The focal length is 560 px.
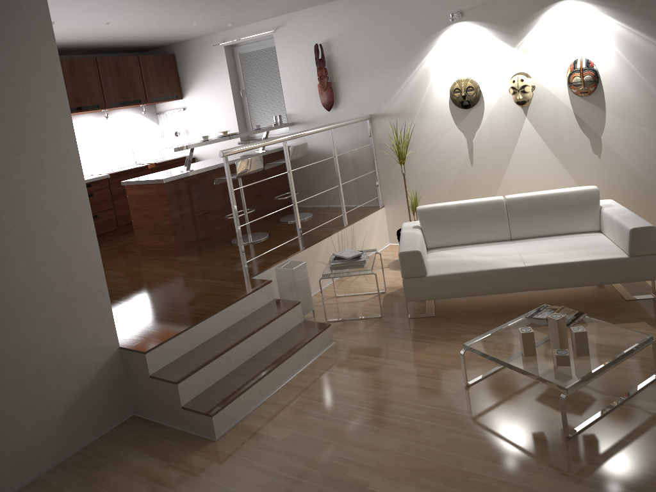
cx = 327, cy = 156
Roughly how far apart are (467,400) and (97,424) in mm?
2191

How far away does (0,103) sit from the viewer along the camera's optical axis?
9.96 feet

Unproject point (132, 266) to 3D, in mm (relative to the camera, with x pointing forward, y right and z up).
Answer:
(5439, -1897, -1072)

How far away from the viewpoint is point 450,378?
3399 millimetres

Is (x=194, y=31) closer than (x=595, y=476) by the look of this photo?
No

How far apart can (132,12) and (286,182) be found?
280 cm

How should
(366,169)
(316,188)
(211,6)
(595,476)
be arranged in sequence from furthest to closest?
(316,188) > (366,169) > (211,6) > (595,476)

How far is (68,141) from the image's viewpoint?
333 cm

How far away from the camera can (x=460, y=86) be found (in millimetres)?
5558

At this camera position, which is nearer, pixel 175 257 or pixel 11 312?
pixel 11 312

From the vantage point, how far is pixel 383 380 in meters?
3.49

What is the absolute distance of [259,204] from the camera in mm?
6540

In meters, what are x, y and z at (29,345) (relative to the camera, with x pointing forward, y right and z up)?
(3.08, -1.64, -1.04)

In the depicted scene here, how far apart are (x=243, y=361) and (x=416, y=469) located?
1441 mm

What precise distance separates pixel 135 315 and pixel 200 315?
1.84 ft

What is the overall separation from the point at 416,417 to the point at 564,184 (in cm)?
300

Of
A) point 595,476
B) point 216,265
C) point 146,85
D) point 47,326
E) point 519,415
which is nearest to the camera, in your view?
point 595,476

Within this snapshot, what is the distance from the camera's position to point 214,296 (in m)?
4.18

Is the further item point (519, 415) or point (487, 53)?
point (487, 53)

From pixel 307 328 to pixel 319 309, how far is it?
74 cm

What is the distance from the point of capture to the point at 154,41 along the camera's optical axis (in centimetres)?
717

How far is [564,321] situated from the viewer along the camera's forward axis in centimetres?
303

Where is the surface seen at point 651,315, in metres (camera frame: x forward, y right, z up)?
(3.78, 2.18, -1.07)
